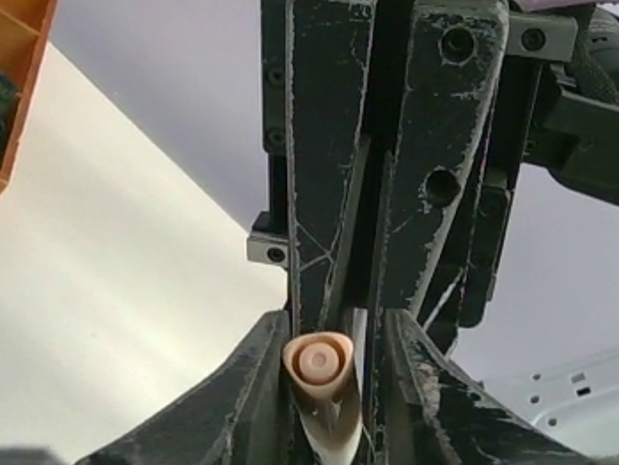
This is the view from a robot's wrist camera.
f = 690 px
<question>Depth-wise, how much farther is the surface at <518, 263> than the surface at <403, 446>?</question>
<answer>Depth difference is 63.4 centimetres.</answer>
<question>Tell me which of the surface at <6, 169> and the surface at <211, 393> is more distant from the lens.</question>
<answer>Farther: the surface at <6, 169></answer>
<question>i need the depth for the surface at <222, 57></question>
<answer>I'd say 68.4 centimetres.</answer>
